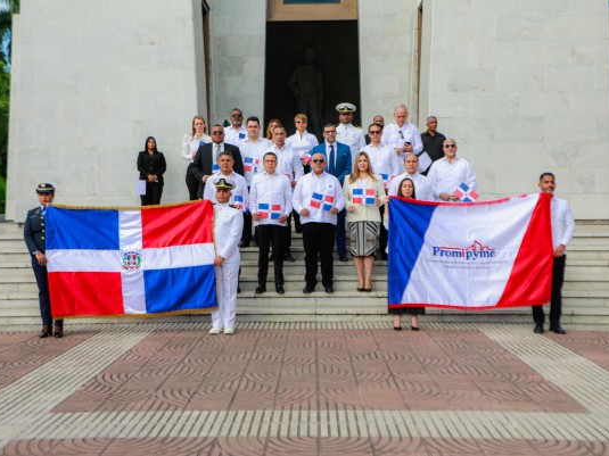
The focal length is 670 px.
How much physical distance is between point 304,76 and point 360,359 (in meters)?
13.5

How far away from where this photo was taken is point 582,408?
545 centimetres

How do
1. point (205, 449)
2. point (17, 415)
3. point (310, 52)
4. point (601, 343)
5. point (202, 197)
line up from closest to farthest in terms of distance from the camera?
point (205, 449) → point (17, 415) → point (601, 343) → point (202, 197) → point (310, 52)

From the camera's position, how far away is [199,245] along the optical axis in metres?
9.12

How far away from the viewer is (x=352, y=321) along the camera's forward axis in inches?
374

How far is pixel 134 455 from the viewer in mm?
4425

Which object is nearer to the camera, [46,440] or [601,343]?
[46,440]

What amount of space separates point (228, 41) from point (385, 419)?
1447 centimetres

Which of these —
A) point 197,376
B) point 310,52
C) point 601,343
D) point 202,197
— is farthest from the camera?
point 310,52

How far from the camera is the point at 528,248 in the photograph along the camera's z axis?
911 cm

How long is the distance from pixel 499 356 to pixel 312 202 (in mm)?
3581

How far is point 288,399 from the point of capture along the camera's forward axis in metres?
5.68

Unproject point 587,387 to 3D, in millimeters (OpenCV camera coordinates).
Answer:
(2605, 1464, 6121)

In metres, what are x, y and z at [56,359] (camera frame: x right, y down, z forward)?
(-2.75, 1.46, 7.43)

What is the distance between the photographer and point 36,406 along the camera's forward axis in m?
5.58

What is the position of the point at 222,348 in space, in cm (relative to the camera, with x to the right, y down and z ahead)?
(-96, 141, 780)

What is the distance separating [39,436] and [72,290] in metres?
4.45

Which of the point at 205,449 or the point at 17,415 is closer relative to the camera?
the point at 205,449

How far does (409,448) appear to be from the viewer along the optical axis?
14.8 feet

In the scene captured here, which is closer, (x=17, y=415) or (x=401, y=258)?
(x=17, y=415)

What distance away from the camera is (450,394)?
5852mm

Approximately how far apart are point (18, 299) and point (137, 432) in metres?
6.06

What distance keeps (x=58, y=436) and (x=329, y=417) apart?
6.57ft
